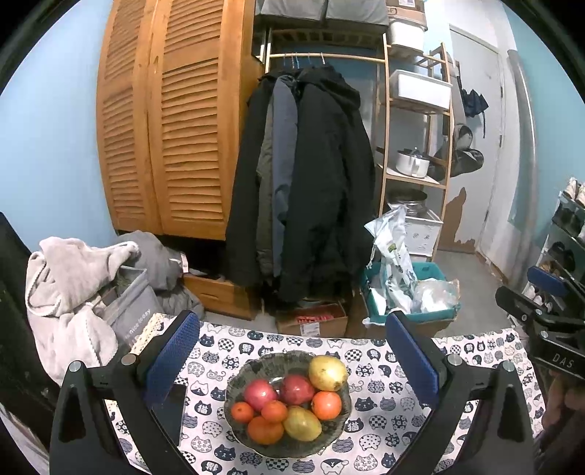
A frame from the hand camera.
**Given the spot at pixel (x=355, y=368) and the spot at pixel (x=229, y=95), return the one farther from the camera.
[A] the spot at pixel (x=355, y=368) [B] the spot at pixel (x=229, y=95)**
B

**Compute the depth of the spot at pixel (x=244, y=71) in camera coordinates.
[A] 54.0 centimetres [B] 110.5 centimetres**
A

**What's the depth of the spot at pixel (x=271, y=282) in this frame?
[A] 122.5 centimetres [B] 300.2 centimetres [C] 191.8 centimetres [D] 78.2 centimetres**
D

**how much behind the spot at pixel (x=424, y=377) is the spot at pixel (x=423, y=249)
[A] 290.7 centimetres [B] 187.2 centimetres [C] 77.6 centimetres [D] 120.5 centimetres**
C

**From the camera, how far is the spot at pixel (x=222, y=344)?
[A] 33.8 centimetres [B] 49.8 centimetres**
B

